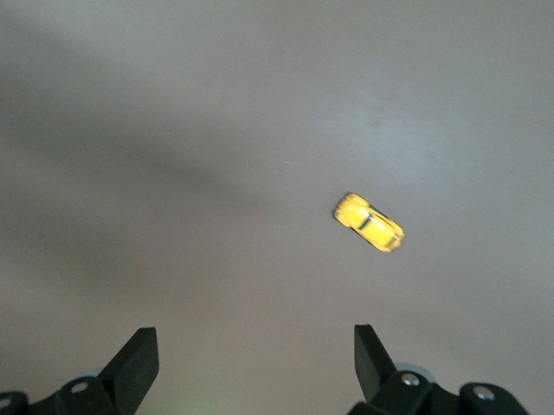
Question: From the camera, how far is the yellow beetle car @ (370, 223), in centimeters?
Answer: 47.7

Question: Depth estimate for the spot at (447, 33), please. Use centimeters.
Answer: 44.7

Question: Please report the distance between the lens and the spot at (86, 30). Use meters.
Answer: 0.456

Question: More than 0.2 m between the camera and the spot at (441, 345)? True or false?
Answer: True.

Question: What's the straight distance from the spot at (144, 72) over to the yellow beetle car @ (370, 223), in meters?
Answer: 0.383

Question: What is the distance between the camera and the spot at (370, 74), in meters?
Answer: 0.462

